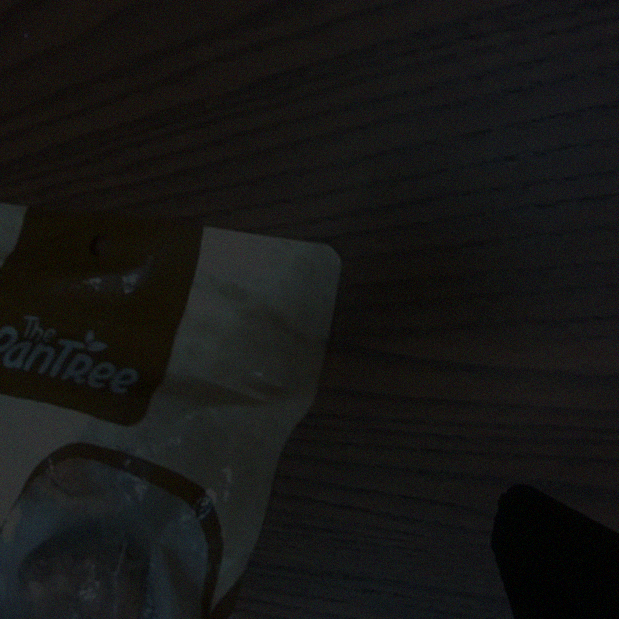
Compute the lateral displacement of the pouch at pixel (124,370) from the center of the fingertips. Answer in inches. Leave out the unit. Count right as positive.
-1.3

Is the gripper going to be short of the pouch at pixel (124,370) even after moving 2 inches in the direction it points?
yep

